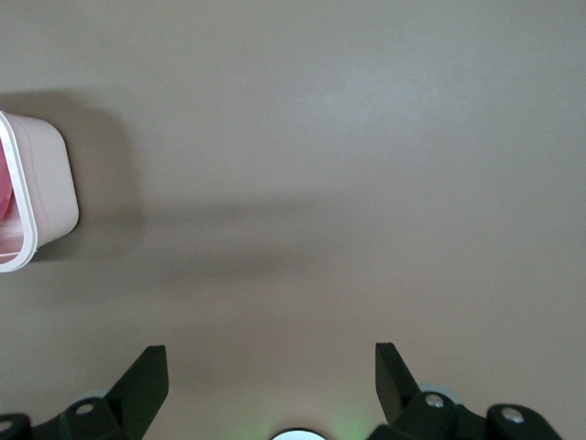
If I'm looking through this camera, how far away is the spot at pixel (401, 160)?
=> 55.2 cm
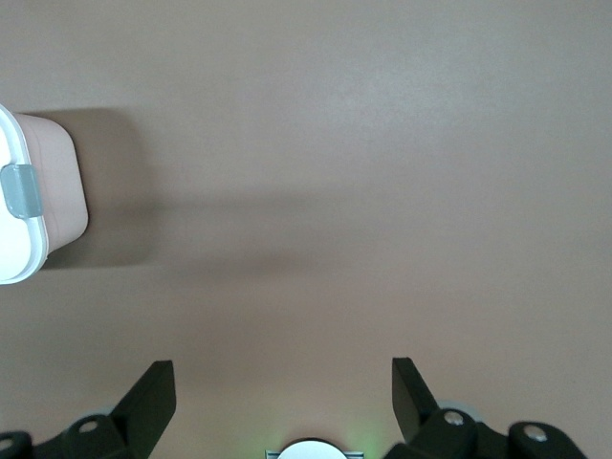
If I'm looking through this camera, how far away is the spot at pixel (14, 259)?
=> 46.9 cm
